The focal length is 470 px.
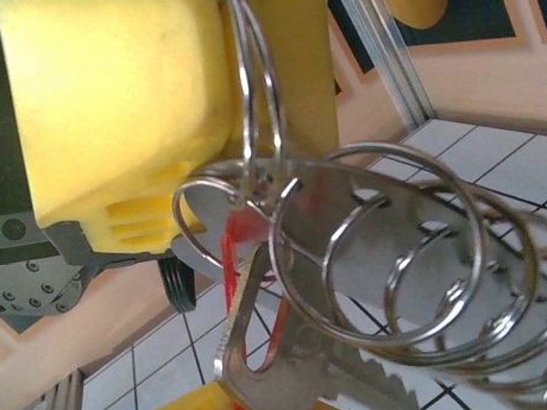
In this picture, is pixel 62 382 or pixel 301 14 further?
pixel 62 382

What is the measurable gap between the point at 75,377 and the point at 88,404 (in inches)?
4.07

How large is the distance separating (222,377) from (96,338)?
2.569ft

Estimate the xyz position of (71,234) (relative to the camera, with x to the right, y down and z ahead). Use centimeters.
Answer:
(-3.3, 0.5, 7.5)

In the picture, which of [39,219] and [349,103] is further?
[349,103]

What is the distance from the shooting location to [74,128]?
0.191 feet

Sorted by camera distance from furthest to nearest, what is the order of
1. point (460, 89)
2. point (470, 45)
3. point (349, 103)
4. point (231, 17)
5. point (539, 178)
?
point (349, 103) > point (460, 89) > point (470, 45) > point (539, 178) > point (231, 17)

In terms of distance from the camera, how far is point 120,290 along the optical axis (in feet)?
2.46

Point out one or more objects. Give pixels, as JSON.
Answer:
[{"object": "keyring", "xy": [252, 75]}, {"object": "silver key", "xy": [300, 354]}]

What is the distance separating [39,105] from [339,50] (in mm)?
754

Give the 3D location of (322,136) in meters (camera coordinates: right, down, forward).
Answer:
(0.007, -0.010, 0.069)

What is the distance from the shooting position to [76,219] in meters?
0.07

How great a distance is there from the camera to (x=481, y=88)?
67.1 cm

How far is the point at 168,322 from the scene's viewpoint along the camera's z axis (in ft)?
2.36

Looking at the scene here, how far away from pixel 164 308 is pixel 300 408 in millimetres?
751

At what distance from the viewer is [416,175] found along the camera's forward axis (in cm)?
67.0

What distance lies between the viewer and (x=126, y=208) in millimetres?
70

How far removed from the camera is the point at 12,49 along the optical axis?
0.06 m
